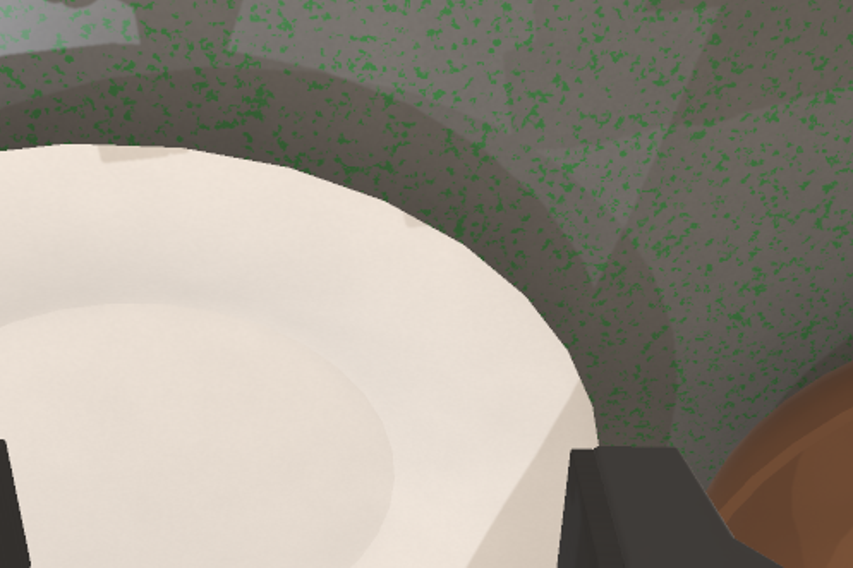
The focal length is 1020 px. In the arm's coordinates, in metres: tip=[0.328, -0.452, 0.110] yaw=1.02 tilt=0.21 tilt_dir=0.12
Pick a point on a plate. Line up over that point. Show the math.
Plate: pixel (196, 362)
Going straight down, the gripper lands at: (272, 215)
Gap right in the image ≈ -0.015 m
Gap up in the image ≈ -0.037 m
Image right, in the arm's axes = (cos(yaw), sin(yaw)) = (cos(1.02), sin(1.02)) = (0.523, 0.852)
Image up, in the arm's axes = (-sin(yaw), cos(yaw)) = (-0.852, 0.523)
Move = gap right × image right + gap up × image up = -0.015 × (0.523, 0.852) + (-0.037) × (-0.852, 0.523) = (0.024, -0.032) m
Target = tip + move = (0.328, -0.452) + (0.024, -0.032) = (0.352, -0.484) m
Distance to move = √(0.024² + (-0.032)²) = 0.040 m
Lined up to begin with (within 0.02 m)? 0.040 ≥ 0.02, so no
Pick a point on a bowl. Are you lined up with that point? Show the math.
Bowl: pixel (834, 477)
Going straight down, the gripper lands at: (272, 215)
Gap right in the image ≈ 0.114 m
Gap up in the image ≈ -0.084 m
Image right, in the arm's axes = (cos(yaw), sin(yaw)) = (cos(1.02), sin(1.02)) = (0.523, 0.852)
Image up, in the arm's axes = (-sin(yaw), cos(yaw)) = (-0.852, 0.523)
Move = gap right × image right + gap up × image up = 0.114 × (0.523, 0.852) + (-0.084) × (-0.852, 0.523) = (0.131, 0.053) m
Target = tip + move = (0.328, -0.452) + (0.131, 0.053) = (0.459, -0.399) m
Distance to move = √(0.131² + 0.053²) = 0.141 m
Lined up (within 0.02 m)? 0.141 ≥ 0.02, so no
